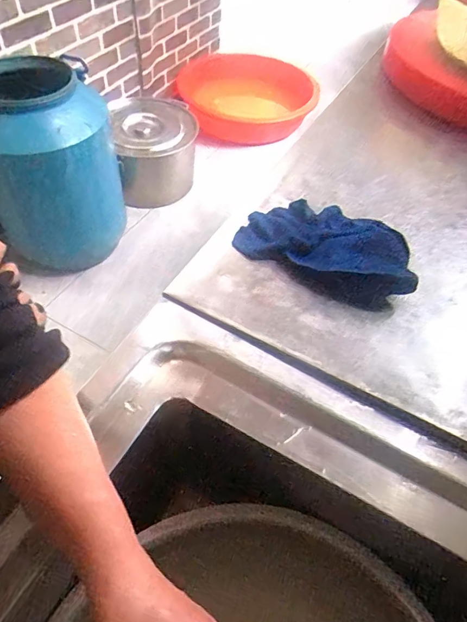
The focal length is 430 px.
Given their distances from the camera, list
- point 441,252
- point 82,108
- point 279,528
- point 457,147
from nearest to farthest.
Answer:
point 279,528
point 441,252
point 457,147
point 82,108

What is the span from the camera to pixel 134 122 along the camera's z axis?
62.24 inches

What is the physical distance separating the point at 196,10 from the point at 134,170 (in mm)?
981

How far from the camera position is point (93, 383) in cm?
37.6

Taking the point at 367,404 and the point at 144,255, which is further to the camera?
the point at 144,255

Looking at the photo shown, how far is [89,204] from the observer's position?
1245mm

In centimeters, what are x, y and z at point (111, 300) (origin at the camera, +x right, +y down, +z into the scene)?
(-41.3, -3.4, 144.0)

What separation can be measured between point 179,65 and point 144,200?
81.1 cm

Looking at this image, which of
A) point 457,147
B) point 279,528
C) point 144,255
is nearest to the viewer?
point 279,528

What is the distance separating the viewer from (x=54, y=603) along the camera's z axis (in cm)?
37.0

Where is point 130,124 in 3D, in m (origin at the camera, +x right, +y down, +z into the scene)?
(-0.384, -0.695, 1.585)

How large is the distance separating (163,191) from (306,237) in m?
1.230

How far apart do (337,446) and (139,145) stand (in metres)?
1.452

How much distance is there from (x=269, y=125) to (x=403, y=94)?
3.253ft

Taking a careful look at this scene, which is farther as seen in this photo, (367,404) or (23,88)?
(23,88)

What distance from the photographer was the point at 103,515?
27.9cm

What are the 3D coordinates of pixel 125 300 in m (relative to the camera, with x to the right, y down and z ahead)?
(-0.363, -0.034, 1.432)

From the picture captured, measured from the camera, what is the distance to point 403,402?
0.374m

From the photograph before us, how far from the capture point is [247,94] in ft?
6.485

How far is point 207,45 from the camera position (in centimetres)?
200.8

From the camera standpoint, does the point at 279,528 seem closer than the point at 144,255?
Yes

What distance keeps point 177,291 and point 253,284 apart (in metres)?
0.078

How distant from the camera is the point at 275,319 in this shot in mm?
416
